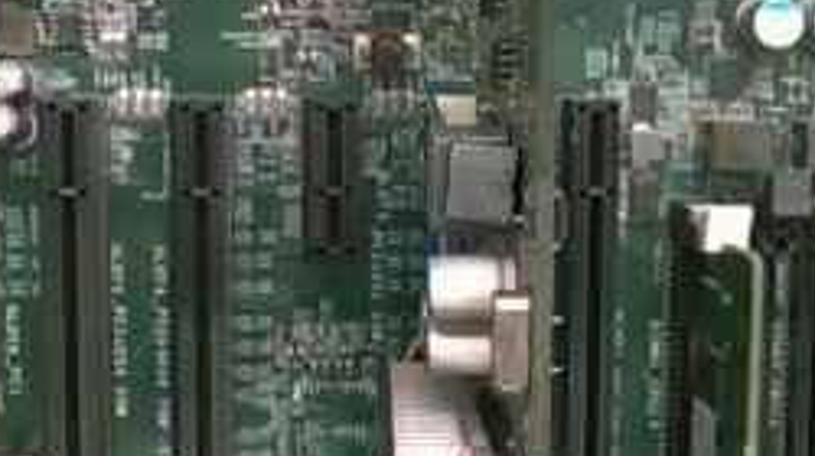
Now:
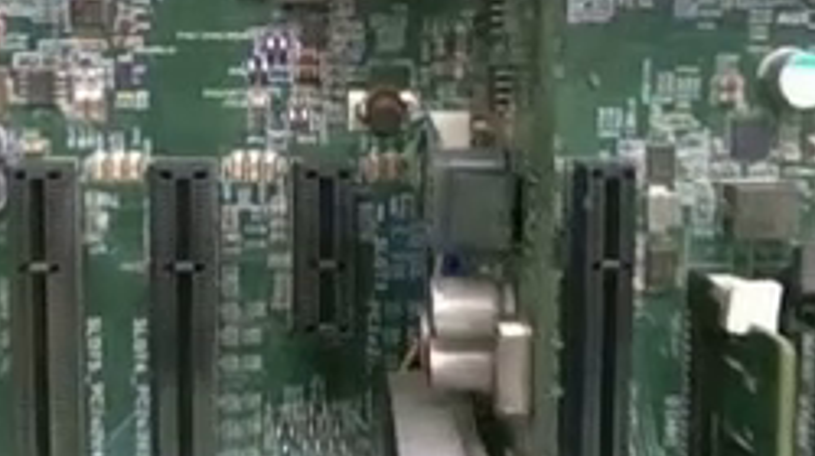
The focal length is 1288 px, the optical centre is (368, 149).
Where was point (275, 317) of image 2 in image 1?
[285, 244]
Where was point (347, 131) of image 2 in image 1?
[353, 71]
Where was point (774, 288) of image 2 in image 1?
[746, 210]
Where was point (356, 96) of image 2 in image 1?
[362, 38]
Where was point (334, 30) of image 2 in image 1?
out of view
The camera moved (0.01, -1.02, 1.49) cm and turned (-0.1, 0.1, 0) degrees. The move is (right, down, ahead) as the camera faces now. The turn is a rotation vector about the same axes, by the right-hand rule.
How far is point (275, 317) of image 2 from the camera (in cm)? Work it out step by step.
Match in image 1: (285, 244)
Lens distortion: small
With the camera's turn undone = (285, 244) rotated by (0.1, -0.1, 0) degrees = (283, 242)
Shift in y = 242 - 317 = -75 px
Pixels from centre = 242 - 149 = 93 px
Depth = (focal length * move down - pixels from centre * move ahead) / shift = (1288 * (-1.02) - 93 * 1.49) / (-75) = (-1313.76 - 138.57) / (-75) = -1452.33 / (-75) = 19.4 cm
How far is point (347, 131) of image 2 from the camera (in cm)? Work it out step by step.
Match in image 1: (353, 71)
Lens distortion: small
With the camera's turn undone = (353, 71) rotated by (0.1, -0.1, 0) degrees = (351, 69)
Shift in y = 69 - 131 = -62 px
Pixels from centre = 69 - 149 = -80 px
Depth = (focal length * move down - pixels from centre * move ahead) / shift = (1288 * (-1.02) - (-80) * 1.49) / (-62) = (-1313.76 - (-119.2)) / (-62) = -1194.56 / (-62) = 19.3 cm
